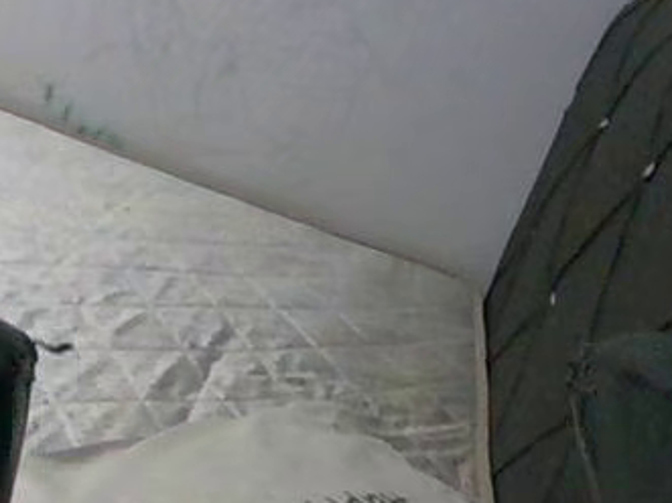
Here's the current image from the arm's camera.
distance between the surface at x=68, y=499 and the surface at x=652, y=94:
0.707 m
distance between the surface at x=553, y=203 and the surface at x=248, y=293:
0.423 m
distance between the surface at x=313, y=232 and the surface at x=23, y=132:
0.531 m
the surface at x=553, y=203 depth (from camera):
1.150 m
the surface at x=652, y=94 depth value:
0.888 m
the surface at x=68, y=499 or the surface at x=169, y=447 farther away:
The surface at x=169, y=447
the surface at x=248, y=293 vs the surface at x=23, y=132 nearer:
The surface at x=248, y=293
